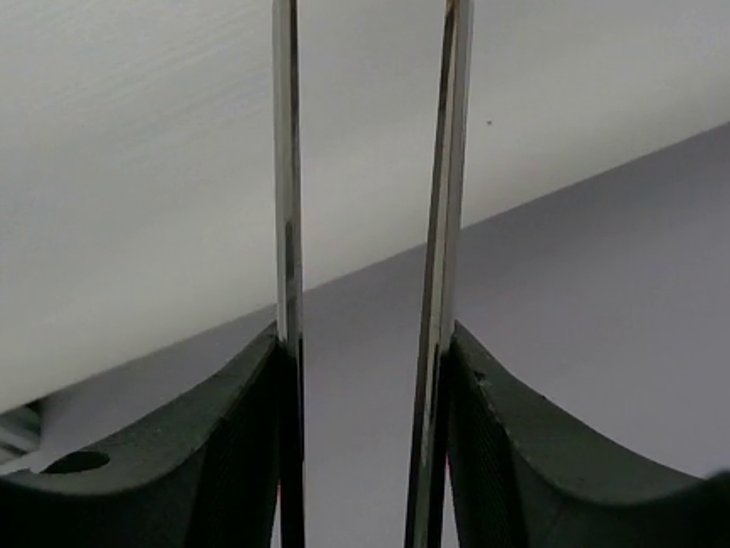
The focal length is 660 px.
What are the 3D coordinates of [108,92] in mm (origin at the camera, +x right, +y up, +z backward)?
(-114, 81, -293)

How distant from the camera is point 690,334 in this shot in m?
0.402

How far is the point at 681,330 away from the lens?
15.92 inches

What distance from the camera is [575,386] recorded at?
0.408 meters

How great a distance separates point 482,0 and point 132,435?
27.8 centimetres

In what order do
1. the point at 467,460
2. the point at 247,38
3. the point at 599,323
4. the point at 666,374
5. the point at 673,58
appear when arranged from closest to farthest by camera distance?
the point at 467,460 → the point at 247,38 → the point at 673,58 → the point at 666,374 → the point at 599,323

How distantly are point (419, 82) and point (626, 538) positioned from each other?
0.309 m

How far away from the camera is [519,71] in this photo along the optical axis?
34.4 centimetres

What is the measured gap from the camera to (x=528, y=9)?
1.031 feet

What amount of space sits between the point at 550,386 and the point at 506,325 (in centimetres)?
5.0

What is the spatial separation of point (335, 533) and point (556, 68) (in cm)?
30.0

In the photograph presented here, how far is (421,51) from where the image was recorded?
31.9cm

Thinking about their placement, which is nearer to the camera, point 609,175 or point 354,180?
point 354,180

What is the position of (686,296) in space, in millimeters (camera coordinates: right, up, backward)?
(204, -14, -414)

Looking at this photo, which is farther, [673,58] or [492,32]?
[673,58]

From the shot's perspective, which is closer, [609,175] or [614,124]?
[614,124]

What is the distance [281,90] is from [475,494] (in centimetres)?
25.5

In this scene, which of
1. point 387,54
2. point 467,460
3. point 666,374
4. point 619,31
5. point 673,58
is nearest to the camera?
point 467,460

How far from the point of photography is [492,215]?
44.4 cm

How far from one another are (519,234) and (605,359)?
0.106 metres

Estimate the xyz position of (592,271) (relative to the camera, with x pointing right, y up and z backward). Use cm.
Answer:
(15.2, 0.2, -43.9)

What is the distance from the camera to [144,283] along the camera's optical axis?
1.315ft

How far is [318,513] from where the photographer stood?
1.366 ft
